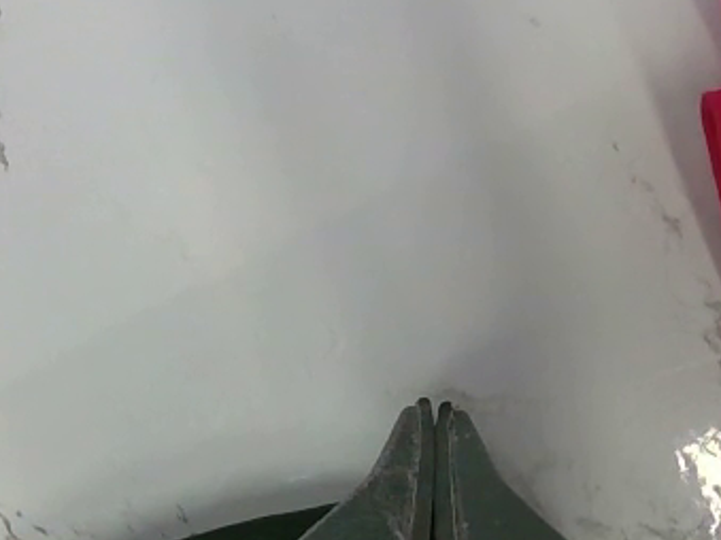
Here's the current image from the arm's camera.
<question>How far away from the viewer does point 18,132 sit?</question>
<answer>17.5 centimetres</answer>
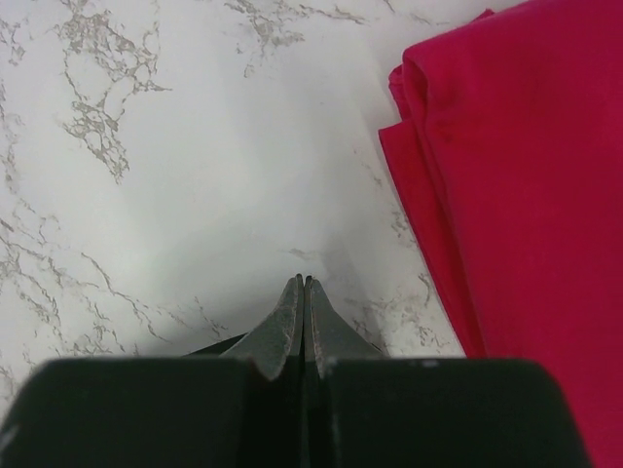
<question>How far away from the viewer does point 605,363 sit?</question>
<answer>12.1 centimetres</answer>
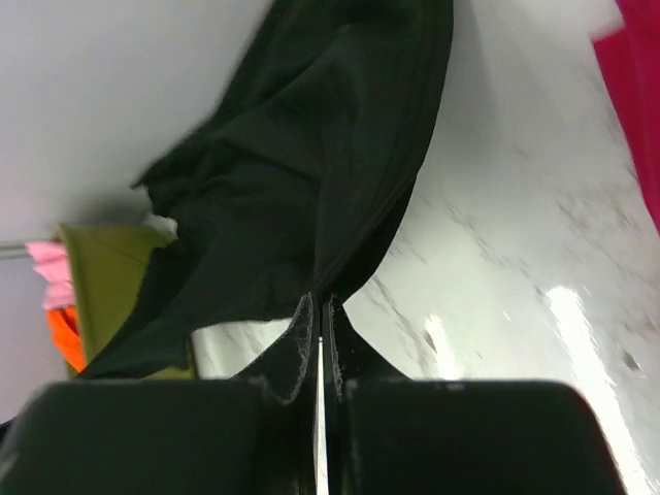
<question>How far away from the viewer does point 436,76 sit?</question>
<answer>24.4 centimetres</answer>
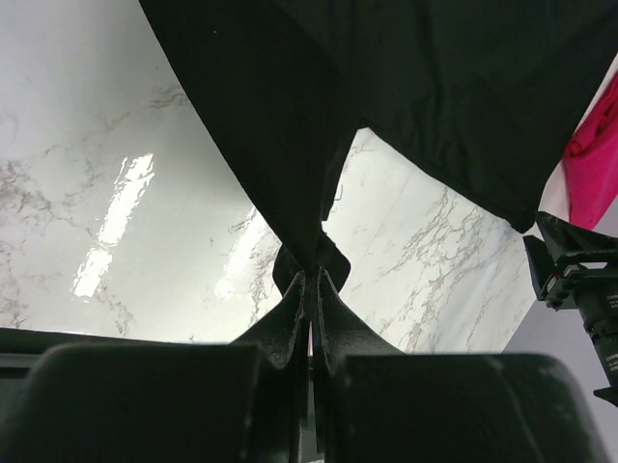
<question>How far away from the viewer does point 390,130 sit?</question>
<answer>29.9 centimetres</answer>
